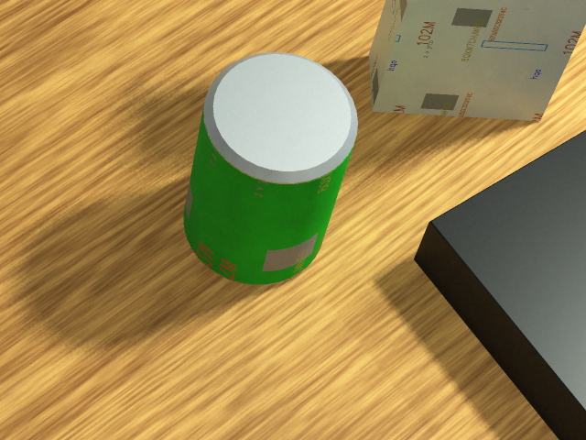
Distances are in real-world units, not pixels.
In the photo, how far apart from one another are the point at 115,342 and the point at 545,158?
0.243 m

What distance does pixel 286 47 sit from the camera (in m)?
1.060

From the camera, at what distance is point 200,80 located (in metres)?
1.041

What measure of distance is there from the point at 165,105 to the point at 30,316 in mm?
146

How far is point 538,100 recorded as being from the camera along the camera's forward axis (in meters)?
1.041

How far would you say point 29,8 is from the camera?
3.438ft

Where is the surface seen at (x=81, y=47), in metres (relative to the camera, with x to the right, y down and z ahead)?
(-0.115, -0.094, 1.040)

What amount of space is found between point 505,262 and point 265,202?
0.447ft

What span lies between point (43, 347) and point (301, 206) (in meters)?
0.149

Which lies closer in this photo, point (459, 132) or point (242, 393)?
point (242, 393)

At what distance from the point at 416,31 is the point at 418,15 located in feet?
0.047

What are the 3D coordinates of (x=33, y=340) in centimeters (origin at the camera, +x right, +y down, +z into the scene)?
(-12.9, 6.0, 94.9)

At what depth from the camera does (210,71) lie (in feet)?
3.427

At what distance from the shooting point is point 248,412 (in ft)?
3.106

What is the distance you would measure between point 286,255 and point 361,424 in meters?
0.092

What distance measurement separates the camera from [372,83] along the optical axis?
104.9cm

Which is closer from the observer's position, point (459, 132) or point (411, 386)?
point (411, 386)

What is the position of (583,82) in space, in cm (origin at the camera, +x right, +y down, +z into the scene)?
(16.4, -7.7, 107.7)

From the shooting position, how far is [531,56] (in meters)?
1.004

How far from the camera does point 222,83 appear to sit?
909 millimetres
